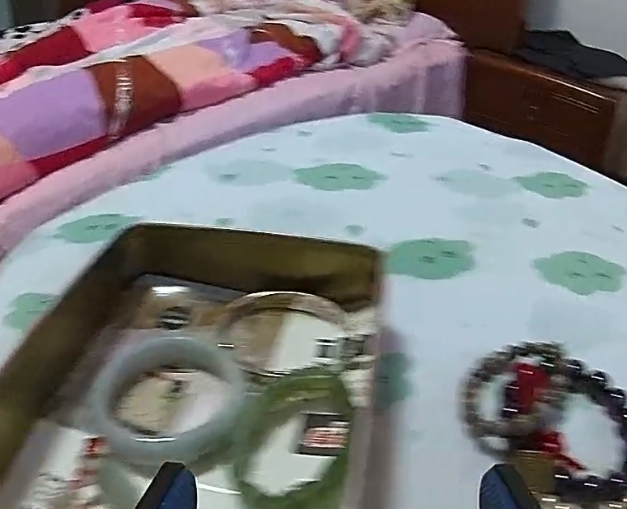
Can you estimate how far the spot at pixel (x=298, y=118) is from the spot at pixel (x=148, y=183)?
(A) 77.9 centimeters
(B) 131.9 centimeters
A
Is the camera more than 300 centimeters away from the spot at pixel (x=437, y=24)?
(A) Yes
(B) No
B
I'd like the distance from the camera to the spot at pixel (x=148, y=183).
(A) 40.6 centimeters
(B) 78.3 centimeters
A
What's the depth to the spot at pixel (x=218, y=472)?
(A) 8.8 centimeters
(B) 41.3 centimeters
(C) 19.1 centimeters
C
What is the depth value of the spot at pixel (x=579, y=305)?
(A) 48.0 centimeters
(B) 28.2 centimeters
B
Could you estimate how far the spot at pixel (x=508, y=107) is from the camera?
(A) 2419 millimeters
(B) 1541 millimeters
B
